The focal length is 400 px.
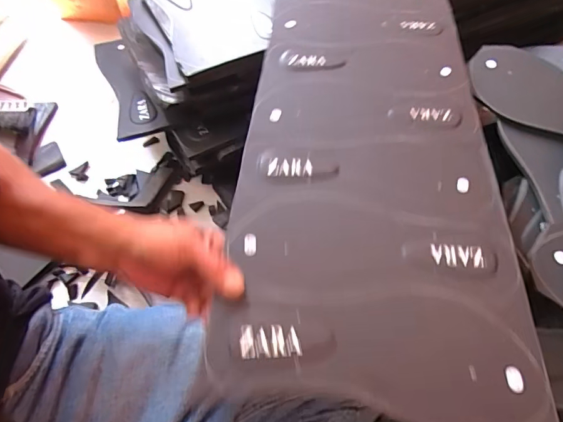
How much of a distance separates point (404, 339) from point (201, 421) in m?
0.200

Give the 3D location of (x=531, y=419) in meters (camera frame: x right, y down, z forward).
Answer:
(0.172, 0.142, 0.285)

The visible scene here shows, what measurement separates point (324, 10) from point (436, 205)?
34.8 centimetres

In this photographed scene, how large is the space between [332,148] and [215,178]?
29.7cm

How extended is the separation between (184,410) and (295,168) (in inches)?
9.75

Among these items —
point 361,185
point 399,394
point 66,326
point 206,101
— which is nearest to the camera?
point 399,394

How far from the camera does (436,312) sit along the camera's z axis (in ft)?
1.087

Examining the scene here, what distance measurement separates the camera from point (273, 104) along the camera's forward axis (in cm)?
45.9

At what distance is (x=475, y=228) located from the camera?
36.7 centimetres

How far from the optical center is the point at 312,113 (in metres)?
0.451

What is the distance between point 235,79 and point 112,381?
1.273 feet

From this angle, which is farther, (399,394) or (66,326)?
(66,326)

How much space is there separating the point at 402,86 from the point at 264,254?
26.8cm

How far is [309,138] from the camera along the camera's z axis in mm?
434

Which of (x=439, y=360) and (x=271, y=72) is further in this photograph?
(x=271, y=72)

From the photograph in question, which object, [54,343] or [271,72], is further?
[271,72]

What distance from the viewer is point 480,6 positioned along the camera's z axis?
63.8cm

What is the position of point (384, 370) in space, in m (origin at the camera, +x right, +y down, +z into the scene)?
(0.077, 0.116, 0.307)

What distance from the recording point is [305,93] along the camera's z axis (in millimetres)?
473

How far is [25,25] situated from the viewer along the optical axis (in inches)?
39.49

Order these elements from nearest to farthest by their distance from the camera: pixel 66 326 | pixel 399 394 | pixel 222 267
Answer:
pixel 399 394
pixel 222 267
pixel 66 326

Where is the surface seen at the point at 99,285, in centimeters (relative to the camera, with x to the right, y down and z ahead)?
(-24.9, 10.0, 58.3)

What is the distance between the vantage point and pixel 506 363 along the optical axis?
1.011 feet
